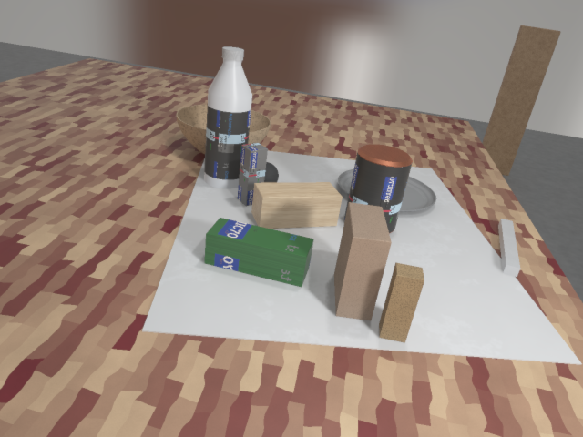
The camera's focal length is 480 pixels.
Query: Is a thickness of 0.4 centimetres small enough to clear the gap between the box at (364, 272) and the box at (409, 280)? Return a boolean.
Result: True
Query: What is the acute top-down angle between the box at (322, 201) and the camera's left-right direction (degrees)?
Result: 17°.
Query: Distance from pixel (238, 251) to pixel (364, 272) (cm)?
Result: 14.6 centimetres.
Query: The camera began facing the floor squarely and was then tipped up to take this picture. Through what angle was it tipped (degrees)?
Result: 63°.
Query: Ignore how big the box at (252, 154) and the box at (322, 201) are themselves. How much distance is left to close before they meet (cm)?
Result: 2.0 centimetres.
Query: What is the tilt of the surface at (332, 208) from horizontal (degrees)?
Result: 90°.
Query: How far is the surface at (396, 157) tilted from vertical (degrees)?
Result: 90°.
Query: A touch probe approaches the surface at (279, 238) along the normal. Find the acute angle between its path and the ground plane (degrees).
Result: 90°.
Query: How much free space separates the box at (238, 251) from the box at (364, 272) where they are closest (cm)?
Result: 3.0 centimetres.
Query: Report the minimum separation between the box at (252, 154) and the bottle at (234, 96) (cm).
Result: 3.5 centimetres.
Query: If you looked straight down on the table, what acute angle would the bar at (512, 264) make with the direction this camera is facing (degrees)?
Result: 16°.
